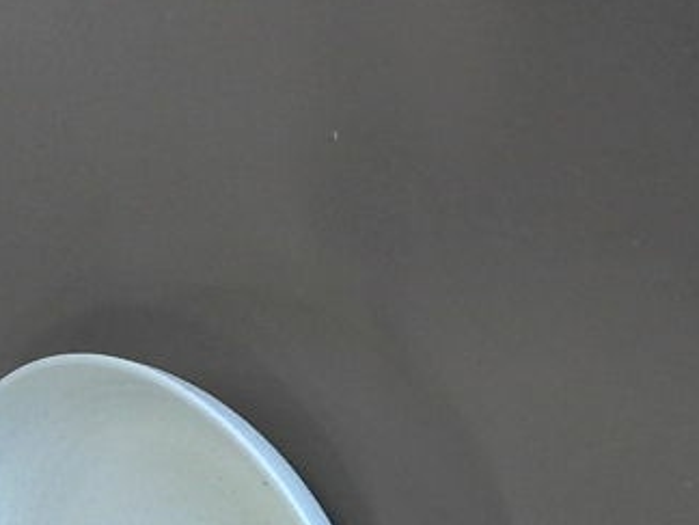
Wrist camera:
**Question:** Check which of the point at (37, 143) and the point at (460, 117) is farther from the camera.
**Answer:** The point at (37, 143).

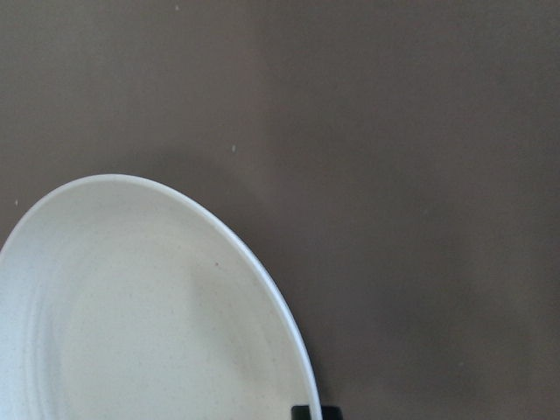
**Question:** Check which of the point at (551, 259) and the point at (362, 350) is farther from the camera.
**Answer:** The point at (362, 350).

